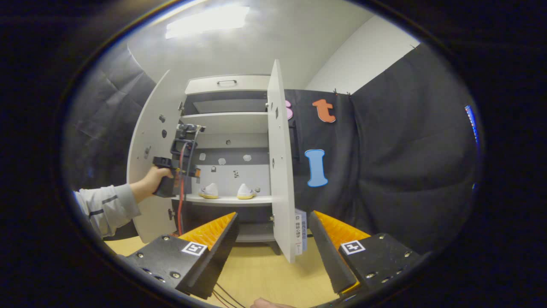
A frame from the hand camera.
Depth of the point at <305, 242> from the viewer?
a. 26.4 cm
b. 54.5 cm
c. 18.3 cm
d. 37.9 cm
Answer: b
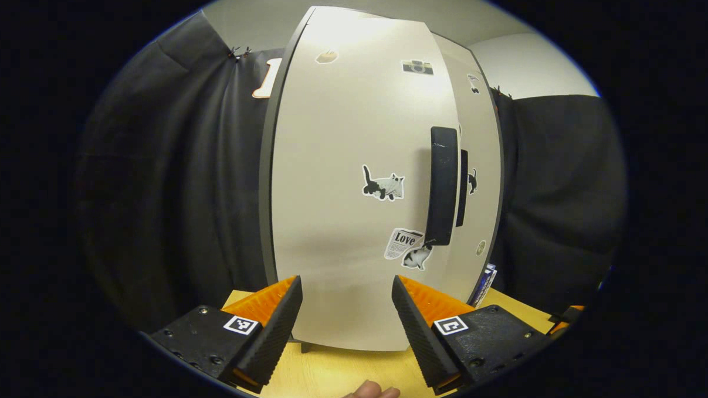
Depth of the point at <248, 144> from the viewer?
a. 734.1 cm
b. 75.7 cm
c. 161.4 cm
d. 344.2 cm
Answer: b
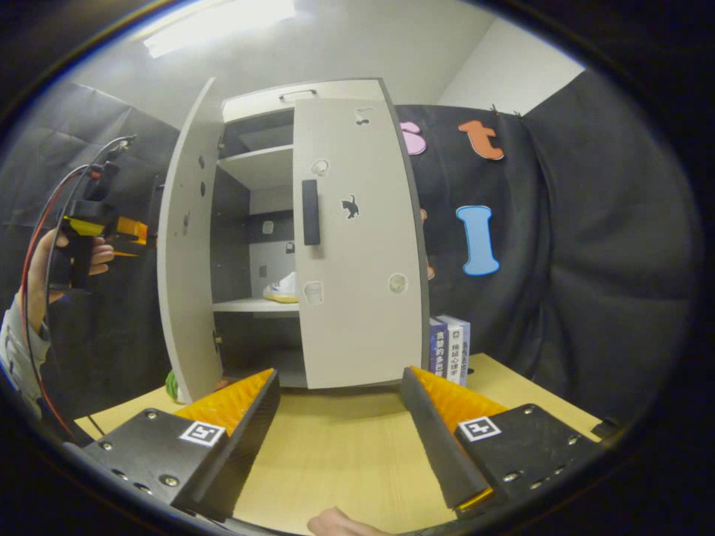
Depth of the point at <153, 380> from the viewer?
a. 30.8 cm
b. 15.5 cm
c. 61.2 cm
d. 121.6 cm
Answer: c
